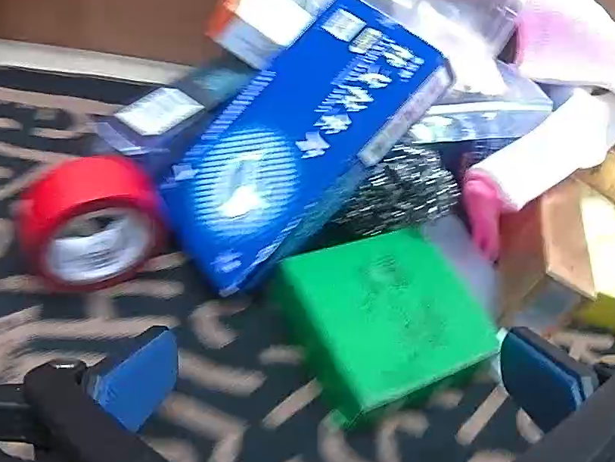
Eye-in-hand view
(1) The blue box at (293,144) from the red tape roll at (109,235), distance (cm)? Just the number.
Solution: 7.1
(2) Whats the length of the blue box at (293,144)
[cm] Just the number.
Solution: 11.0
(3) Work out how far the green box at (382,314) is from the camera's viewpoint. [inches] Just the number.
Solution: 7.1
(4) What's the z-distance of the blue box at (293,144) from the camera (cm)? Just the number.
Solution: 18.9
